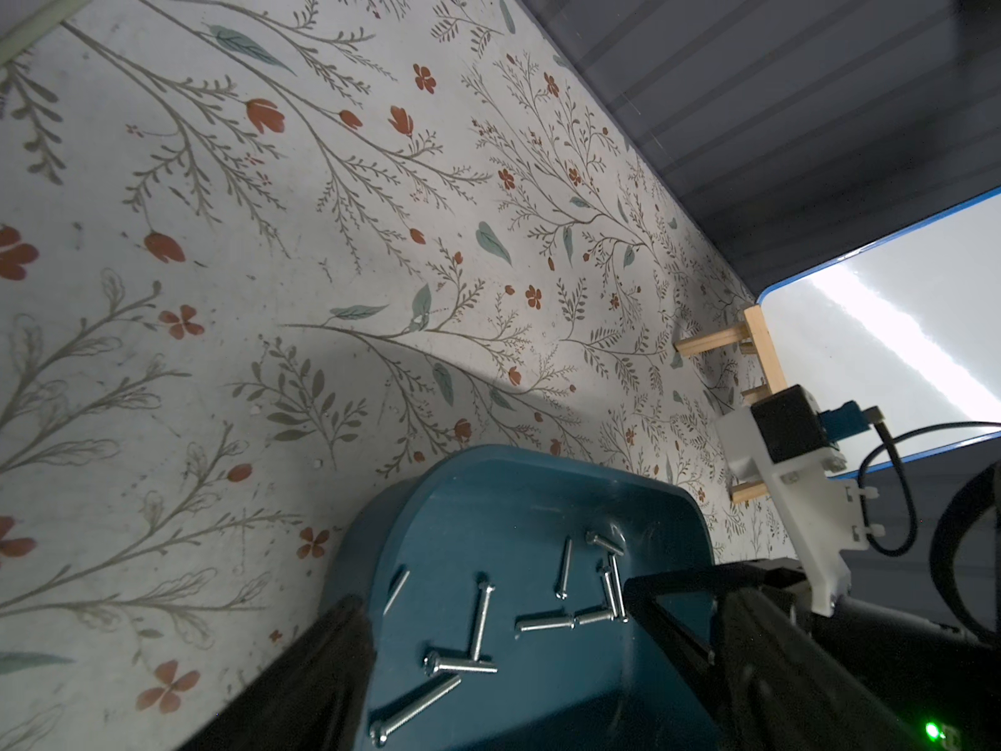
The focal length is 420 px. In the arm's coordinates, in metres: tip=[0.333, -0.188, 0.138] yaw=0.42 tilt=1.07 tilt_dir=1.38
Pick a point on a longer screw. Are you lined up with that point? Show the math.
Longer screw: at (484, 585)
Where the gripper would land if lowered vertically: (338, 578)
Error right in the image ~ 0.073 m
Error up in the image ~ -0.008 m
Image right, in the arm's axes = (cos(yaw), sin(yaw)) = (cos(0.42), sin(0.42)) = (0.913, 0.408)
Image up, in the arm's axes = (-sin(yaw), cos(yaw)) = (-0.408, 0.913)
Move = error right * image right + error up * image up = 0.073 * (0.913, 0.408) + (-0.008) * (-0.408, 0.913) = (0.070, 0.022) m
Goal = tip + move = (0.333, -0.188) + (0.070, 0.022) = (0.403, -0.166) m
Length of the move = sqrt(0.070**2 + 0.022**2) = 0.073 m
Lined up (within 0.02 m)? 0.073 >= 0.02, so no
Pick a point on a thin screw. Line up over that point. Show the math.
Thin screw: at (564, 580)
Where the gripper would land if lowered vertically: (338, 578)
Error right in the image ~ 0.137 m
Error up in the image ~ -0.011 m
Image right, in the arm's axes = (cos(yaw), sin(yaw)) = (cos(0.42), sin(0.42)) = (0.913, 0.408)
Image up, in the arm's axes = (-sin(yaw), cos(yaw)) = (-0.408, 0.913)
Move = error right * image right + error up * image up = 0.137 * (0.913, 0.408) + (-0.011) * (-0.408, 0.913) = (0.130, 0.046) m
Goal = tip + move = (0.333, -0.188) + (0.130, 0.046) = (0.463, -0.142) m
Length of the move = sqrt(0.130**2 + 0.046**2) = 0.138 m
Lined up before moving (within 0.02 m)? 0.138 >= 0.02, so no
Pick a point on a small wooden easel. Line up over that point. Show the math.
Small wooden easel: at (751, 335)
Where the gripper would land if lowered vertically: (338, 578)
Error right in the image ~ 0.323 m
Error up in the image ~ 0.179 m
Image right, in the arm's axes = (cos(yaw), sin(yaw)) = (cos(0.42), sin(0.42)) = (0.913, 0.408)
Image up, in the arm's axes = (-sin(yaw), cos(yaw)) = (-0.408, 0.913)
Move = error right * image right + error up * image up = 0.323 * (0.913, 0.408) + 0.179 * (-0.408, 0.913) = (0.222, 0.295) m
Goal = tip + move = (0.333, -0.188) + (0.222, 0.295) = (0.555, 0.107) m
Length of the move = sqrt(0.222**2 + 0.295**2) = 0.369 m
Lined up before moving (within 0.02 m)? 0.369 >= 0.02, so no
